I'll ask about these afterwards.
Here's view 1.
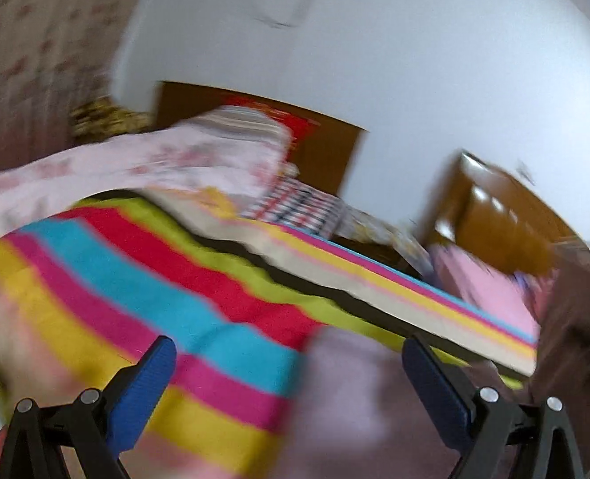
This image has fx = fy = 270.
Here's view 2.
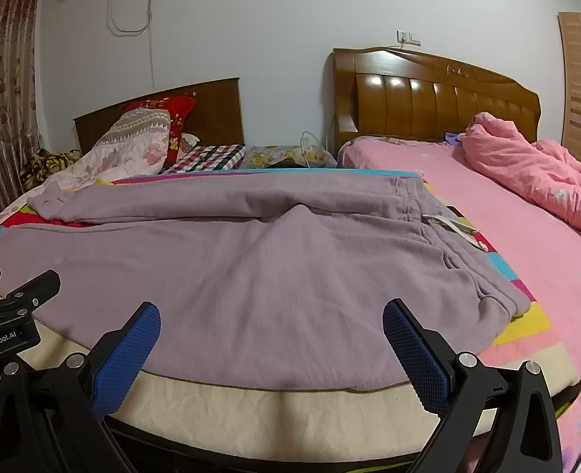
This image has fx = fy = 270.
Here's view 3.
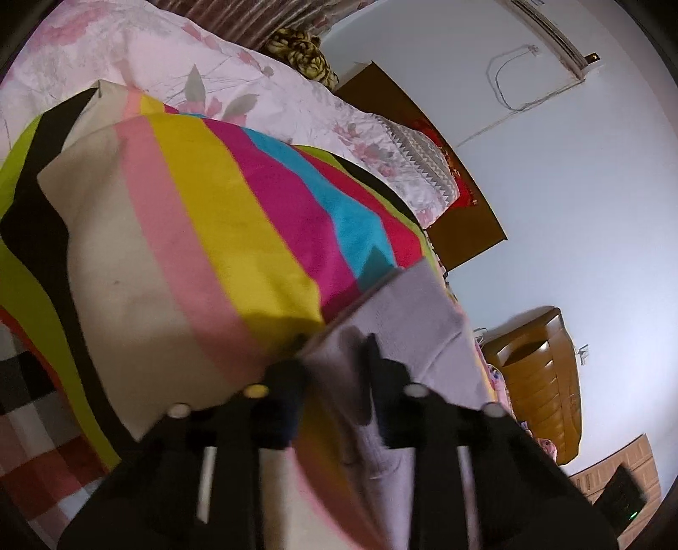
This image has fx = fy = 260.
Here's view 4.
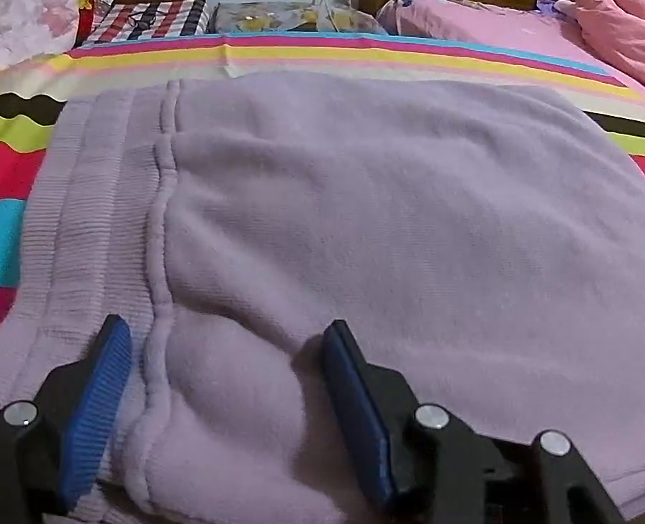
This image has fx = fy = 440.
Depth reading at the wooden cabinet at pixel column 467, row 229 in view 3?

approx. 5 feet

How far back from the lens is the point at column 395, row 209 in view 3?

approx. 1 foot

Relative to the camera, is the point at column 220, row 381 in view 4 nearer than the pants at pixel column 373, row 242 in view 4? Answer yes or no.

yes

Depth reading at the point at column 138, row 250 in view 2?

approx. 1 foot

